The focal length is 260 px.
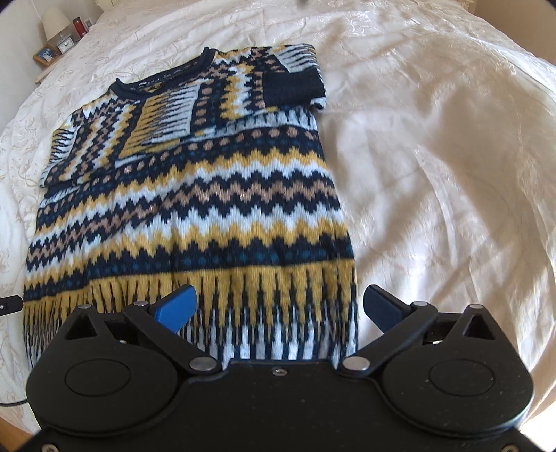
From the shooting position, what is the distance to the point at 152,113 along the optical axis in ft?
0.933

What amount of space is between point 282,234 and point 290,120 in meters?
0.128

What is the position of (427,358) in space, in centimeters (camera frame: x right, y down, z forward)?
(3.8, 3.3, 5.2)

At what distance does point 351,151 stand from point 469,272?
0.155 metres

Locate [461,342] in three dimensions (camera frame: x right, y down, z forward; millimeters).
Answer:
(51, 33, 55)

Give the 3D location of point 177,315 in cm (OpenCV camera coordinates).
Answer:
(-4.5, 3.8, 10.1)

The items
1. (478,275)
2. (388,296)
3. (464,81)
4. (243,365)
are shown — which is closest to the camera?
(243,365)

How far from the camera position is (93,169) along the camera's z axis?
0.829 feet

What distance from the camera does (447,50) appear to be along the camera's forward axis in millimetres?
241

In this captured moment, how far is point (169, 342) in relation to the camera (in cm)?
6.4

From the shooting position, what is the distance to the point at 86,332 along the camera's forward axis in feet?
0.220

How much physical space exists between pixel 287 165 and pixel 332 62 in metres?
0.204

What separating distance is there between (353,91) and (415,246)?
19.9 centimetres

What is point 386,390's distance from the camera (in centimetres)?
4.5

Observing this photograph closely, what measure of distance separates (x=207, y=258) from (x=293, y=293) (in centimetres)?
7.1

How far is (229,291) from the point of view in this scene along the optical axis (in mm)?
184

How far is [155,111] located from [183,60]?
0.165 m

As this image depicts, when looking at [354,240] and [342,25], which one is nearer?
[354,240]

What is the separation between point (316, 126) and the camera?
0.855ft

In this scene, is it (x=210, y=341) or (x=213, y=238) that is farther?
(x=213, y=238)

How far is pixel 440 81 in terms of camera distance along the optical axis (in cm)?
23.6

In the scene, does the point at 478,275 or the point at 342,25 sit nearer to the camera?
the point at 478,275

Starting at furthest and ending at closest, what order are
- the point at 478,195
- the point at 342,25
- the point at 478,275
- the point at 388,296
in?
the point at 342,25, the point at 478,195, the point at 478,275, the point at 388,296
